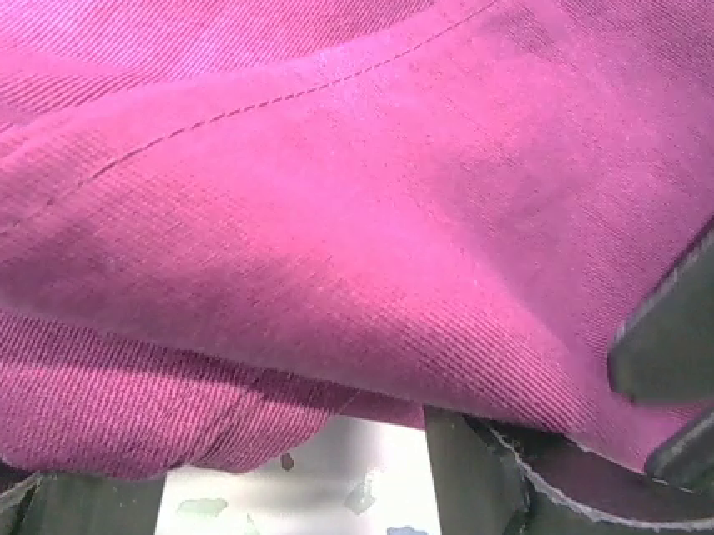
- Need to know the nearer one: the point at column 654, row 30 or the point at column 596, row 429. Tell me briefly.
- The nearer one is the point at column 596, row 429.
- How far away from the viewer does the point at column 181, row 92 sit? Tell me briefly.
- It's roughly 86 mm from the lens.
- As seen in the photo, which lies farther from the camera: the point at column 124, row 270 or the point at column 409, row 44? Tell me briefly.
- The point at column 409, row 44.
